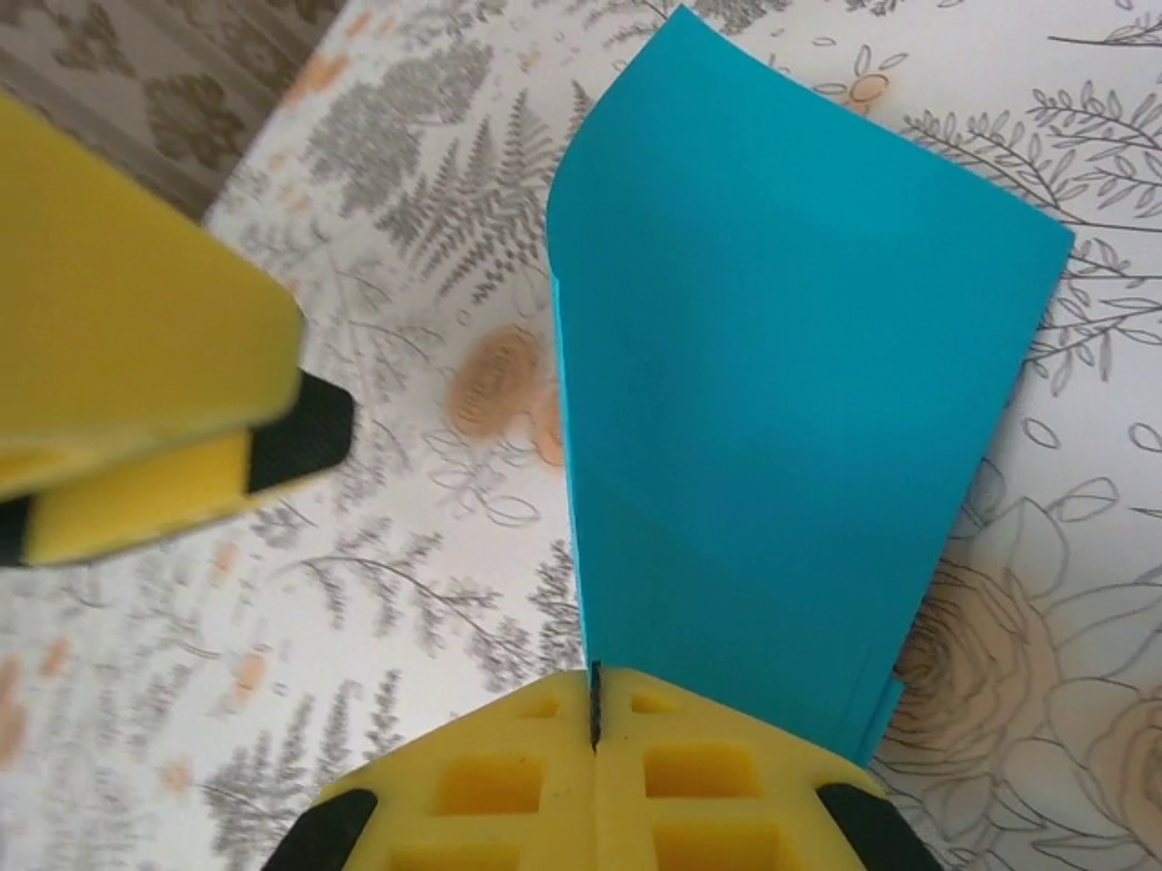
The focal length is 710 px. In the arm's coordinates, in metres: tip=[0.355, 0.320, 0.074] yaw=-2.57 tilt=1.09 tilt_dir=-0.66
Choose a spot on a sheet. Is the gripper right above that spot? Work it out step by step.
Sheet: pixel (781, 363)
Going straight down, the gripper lands at: (765, 752)
Gap right in the picture ~ 0.027 m
Gap up in the picture ~ 0.058 m
Picture right, in the arm's axes = (cos(yaw), sin(yaw)) = (cos(-2.57), sin(-2.57)) = (-0.841, -0.541)
Picture up, in the arm's axes = (-sin(yaw), cos(yaw)) = (0.541, -0.841)
Move = gap right * picture right + gap up * picture up = 0.027 * (-0.841, -0.541) + 0.058 * (0.541, -0.841) = (0.009, -0.063) m
Target = tip + move = (0.355, 0.320) + (0.009, -0.063) = (0.364, 0.257) m
Distance to move = sqrt(0.009**2 + (-0.063)**2) = 0.064 m
Lined up (within 0.02 m)? 0.064 >= 0.02, so no
